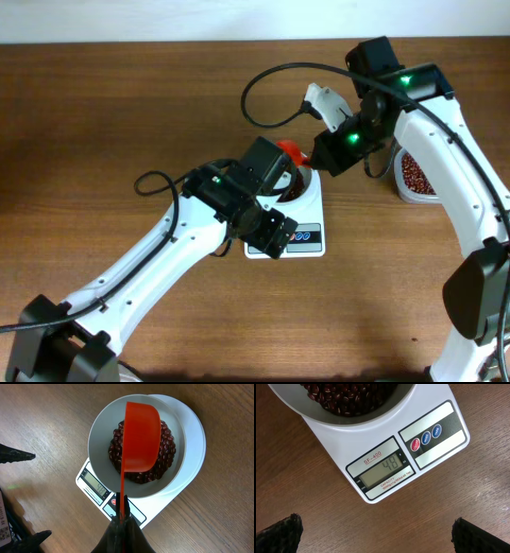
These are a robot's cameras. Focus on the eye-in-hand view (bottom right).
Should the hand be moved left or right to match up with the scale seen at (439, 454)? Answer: right
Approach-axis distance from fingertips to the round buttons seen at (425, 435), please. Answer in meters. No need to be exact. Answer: 0.12
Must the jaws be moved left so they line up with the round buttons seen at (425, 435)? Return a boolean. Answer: False
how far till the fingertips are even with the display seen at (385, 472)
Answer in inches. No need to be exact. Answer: 4
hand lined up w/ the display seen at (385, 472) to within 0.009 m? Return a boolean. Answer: False
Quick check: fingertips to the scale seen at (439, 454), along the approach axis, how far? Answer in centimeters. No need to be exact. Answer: 11
